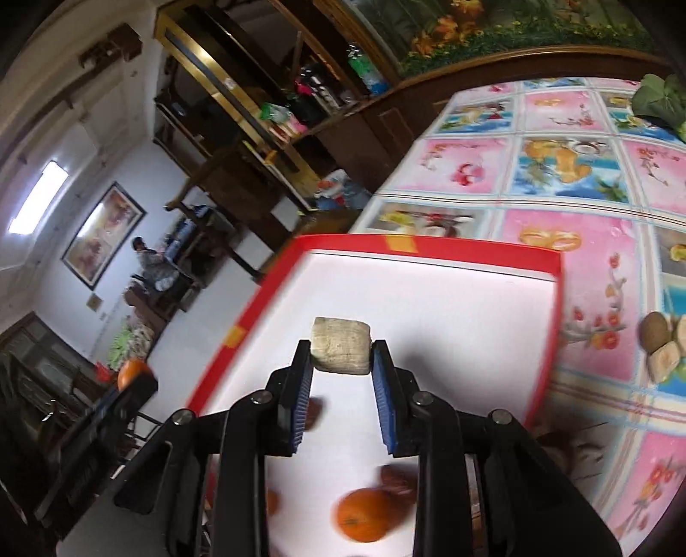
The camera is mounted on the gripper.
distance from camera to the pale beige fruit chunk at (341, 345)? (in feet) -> Roughly 0.4 ft
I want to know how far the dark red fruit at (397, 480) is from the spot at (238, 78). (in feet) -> Roughly 7.2 ft
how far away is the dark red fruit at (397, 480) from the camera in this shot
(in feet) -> Roughly 0.3 ft
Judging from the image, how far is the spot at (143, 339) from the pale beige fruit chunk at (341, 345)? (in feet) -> Roughly 15.0 ft
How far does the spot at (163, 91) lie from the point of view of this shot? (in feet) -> Roughly 7.1 ft
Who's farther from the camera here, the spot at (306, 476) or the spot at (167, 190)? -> The spot at (167, 190)
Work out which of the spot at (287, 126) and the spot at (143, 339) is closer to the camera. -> The spot at (287, 126)
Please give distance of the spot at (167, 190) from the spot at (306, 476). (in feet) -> Roughly 17.0 ft
